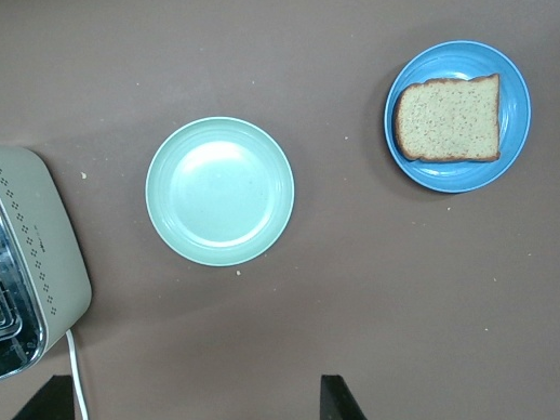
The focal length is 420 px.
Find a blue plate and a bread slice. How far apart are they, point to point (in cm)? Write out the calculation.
Blue plate: at (457, 58), depth ≈ 55.8 cm
Bread slice: at (445, 117), depth ≈ 55.5 cm
Gap across the image ≈ 8.2 cm
Depth gap = 55.8 - 55.5 = 0.3 cm
Distance = sqrt(gap across the image^2 + depth gap^2) = sqrt(8.2^2 + 0.3^2) = 8.2 cm
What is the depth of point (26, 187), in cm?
47.8
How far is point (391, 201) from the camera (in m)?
0.589
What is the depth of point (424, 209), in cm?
59.1
